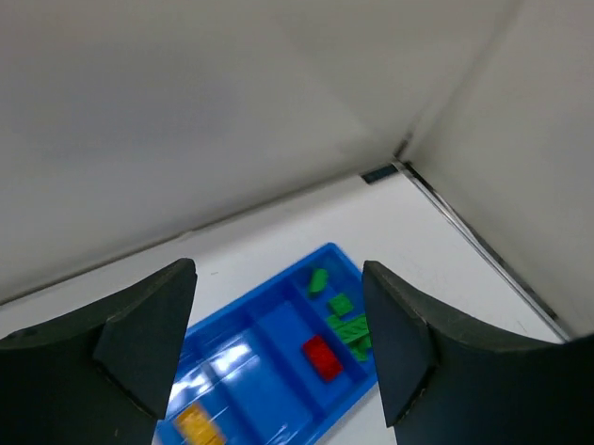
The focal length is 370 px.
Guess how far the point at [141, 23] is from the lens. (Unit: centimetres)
32.2 cm.
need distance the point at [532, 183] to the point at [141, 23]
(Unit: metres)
0.748 m.
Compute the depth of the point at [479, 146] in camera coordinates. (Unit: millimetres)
805 mm.
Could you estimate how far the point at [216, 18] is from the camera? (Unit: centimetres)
36.1 cm.
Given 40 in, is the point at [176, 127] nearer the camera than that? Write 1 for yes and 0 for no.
1
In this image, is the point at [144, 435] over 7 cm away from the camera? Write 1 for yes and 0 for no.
1
